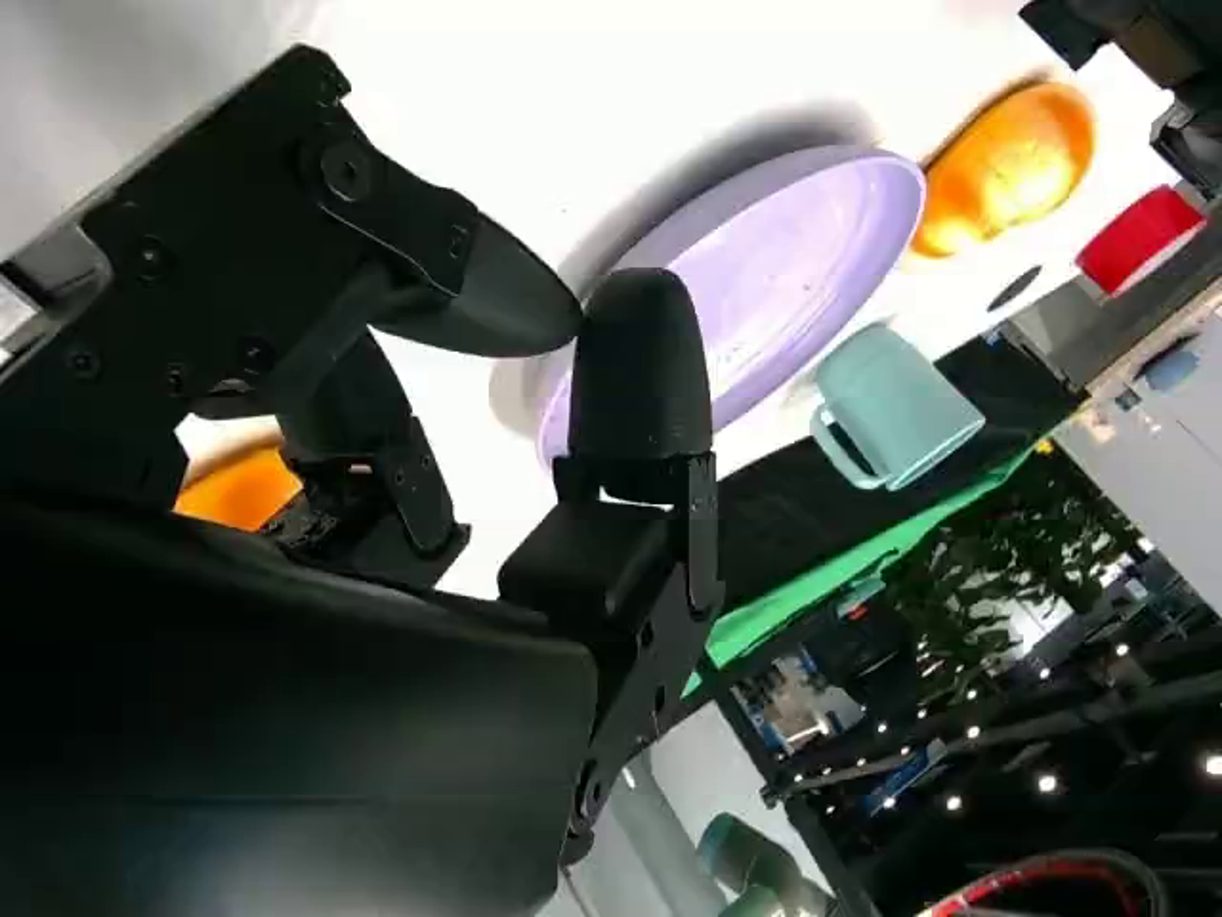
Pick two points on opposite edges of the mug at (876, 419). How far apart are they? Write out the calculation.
Real span ≈ 9.7 cm
Endpoints: (832, 464), (932, 364)
Apparent span = √((932 − 832)² + (464 − 364)²) = 141 px
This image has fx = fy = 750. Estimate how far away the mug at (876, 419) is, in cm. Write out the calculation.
Depth = focal length × real span / apparent span = 750 × 9.7 / 141 = 51.6 cm
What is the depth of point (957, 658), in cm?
361.8
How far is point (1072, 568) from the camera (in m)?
3.529
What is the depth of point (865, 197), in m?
0.319
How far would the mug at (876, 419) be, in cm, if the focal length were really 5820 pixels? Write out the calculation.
Depth = focal length × real span / apparent span = 5820 × 9.7 / 141 = 400.4 cm
